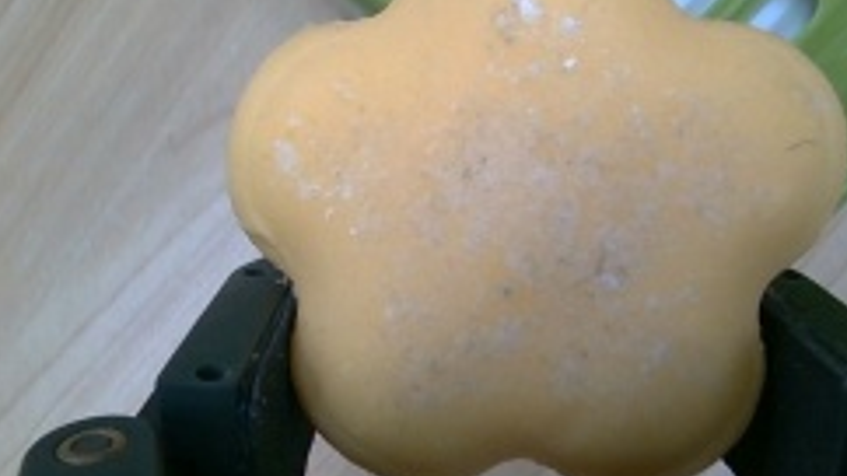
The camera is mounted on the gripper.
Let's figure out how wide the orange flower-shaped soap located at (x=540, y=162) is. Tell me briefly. For the orange flower-shaped soap located at (x=540, y=162), the width is 2.5 in.
